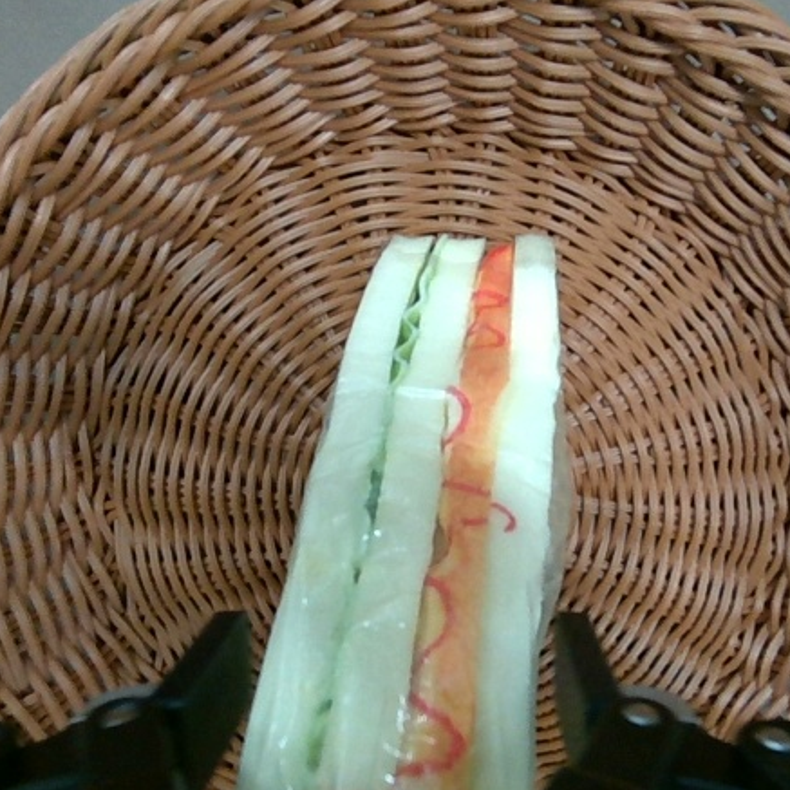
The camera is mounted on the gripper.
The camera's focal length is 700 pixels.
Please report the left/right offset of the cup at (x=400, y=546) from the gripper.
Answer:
not found
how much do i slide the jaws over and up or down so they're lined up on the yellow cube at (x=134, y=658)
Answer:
no yellow cube in this image
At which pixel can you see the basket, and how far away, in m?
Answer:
(x=94, y=422), 0.221 metres
